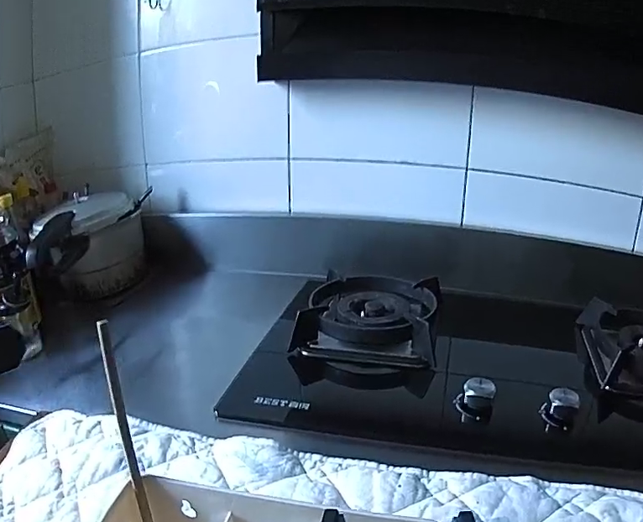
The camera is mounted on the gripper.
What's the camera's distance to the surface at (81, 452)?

around 52.1 cm

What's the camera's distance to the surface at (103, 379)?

around 71.3 cm

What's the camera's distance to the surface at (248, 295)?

around 95.3 cm

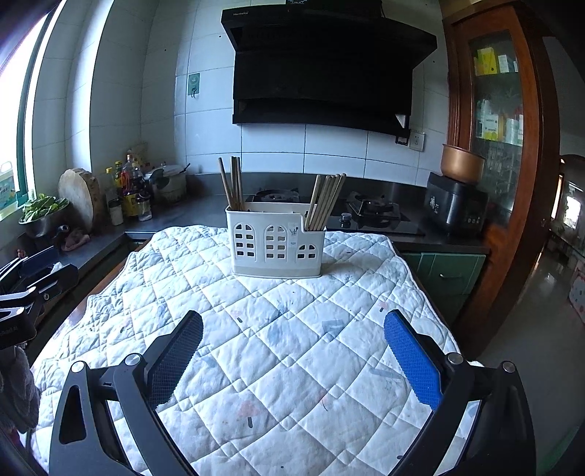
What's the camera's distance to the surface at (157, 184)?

around 88.8 cm

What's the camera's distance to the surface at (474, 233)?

around 75.9 cm

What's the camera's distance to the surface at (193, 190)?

around 115.7 cm

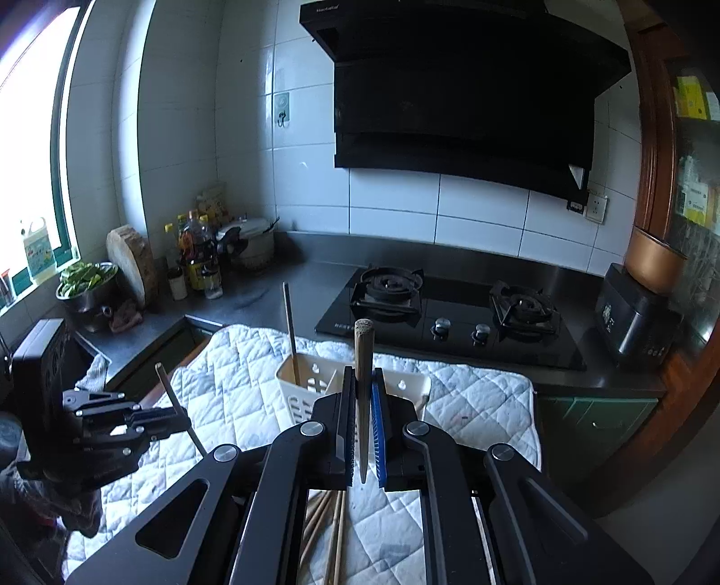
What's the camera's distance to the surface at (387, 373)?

around 36.0 cm

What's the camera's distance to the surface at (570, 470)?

around 64.0 cm

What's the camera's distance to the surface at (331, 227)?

around 107.9 cm

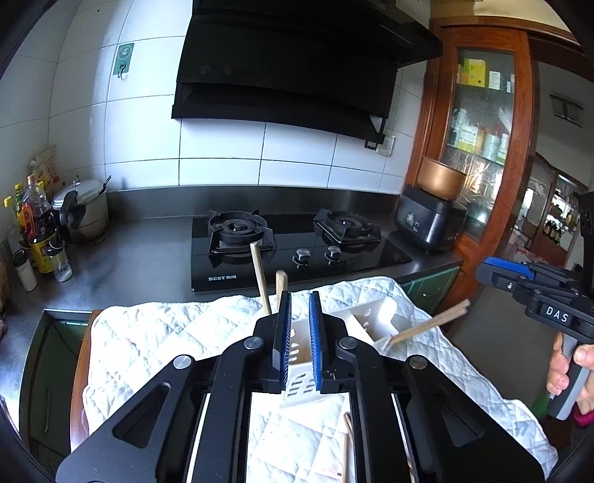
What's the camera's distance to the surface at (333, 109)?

around 82.2 cm

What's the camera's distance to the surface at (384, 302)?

around 32.8 cm

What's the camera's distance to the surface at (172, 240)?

around 66.3 cm

